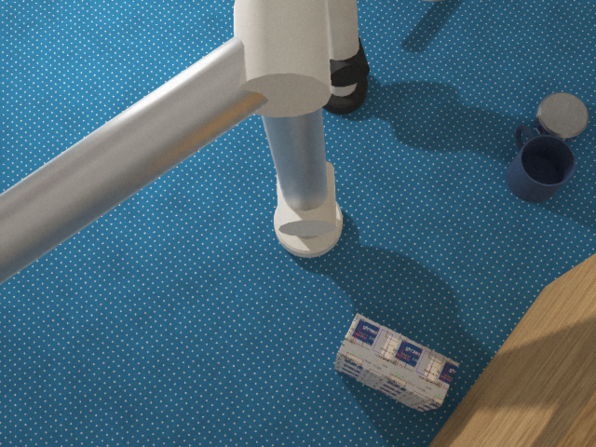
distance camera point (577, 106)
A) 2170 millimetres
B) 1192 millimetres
B
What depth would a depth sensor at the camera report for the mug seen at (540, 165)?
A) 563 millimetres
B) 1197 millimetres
B
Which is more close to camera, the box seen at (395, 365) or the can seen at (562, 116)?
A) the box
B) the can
A
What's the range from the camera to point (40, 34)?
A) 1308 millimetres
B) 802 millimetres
A
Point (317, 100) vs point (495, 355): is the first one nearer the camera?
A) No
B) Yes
B
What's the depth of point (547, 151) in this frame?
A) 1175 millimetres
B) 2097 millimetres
A
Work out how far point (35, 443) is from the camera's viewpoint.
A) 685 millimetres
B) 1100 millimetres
B
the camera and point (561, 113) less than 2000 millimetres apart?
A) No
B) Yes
B
